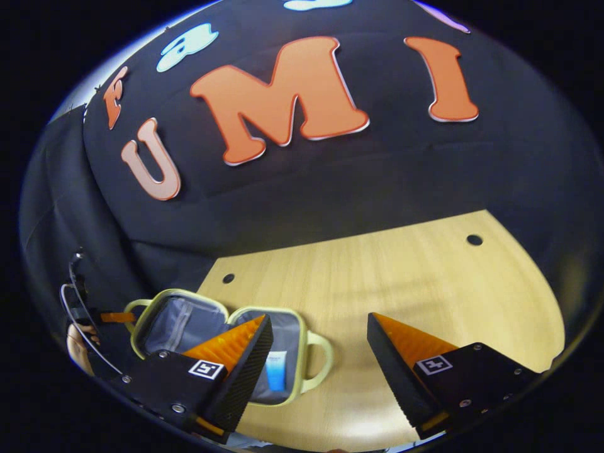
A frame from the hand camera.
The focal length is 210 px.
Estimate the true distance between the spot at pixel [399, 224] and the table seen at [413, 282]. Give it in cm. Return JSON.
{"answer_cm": 20.0}

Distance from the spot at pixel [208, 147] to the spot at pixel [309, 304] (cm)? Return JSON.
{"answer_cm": 49.1}

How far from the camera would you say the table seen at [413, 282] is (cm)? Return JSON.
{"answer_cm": 41.1}

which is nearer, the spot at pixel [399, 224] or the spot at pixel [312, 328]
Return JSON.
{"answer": "spot at pixel [312, 328]"}

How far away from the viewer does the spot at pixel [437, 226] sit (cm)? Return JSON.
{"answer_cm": 53.1}

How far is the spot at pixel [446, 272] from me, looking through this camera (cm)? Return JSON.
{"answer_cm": 39.2}

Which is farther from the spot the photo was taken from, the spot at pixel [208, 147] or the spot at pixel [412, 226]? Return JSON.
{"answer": "spot at pixel [412, 226]"}

